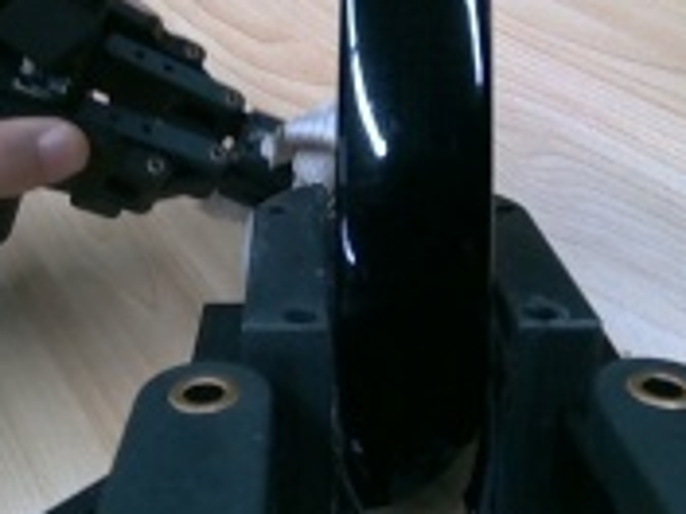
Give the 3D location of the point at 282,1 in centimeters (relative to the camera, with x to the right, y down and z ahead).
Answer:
(-3.2, -13.5, 43.8)

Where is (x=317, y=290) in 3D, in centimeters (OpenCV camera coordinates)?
(-0.3, 0.3, 8.3)

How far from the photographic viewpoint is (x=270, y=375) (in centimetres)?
7.7

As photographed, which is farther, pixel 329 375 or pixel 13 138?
pixel 13 138

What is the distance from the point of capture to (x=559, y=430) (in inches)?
3.17

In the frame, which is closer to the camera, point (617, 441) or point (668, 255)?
point (617, 441)

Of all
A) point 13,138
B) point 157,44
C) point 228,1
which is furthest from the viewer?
point 228,1

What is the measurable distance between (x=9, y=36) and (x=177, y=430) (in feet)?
0.617

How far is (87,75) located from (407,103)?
20.0cm

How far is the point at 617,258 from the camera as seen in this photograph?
300mm

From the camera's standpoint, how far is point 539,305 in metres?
0.082

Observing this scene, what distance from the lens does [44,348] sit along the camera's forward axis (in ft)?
1.073

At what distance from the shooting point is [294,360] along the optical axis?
0.252 feet

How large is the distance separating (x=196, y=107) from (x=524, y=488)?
8.74 inches

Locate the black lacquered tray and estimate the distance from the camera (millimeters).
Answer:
[419, 118], 80 millimeters

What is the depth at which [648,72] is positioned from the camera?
35.3cm

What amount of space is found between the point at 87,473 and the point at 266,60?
0.215 m

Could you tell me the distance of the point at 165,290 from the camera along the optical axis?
33.3cm
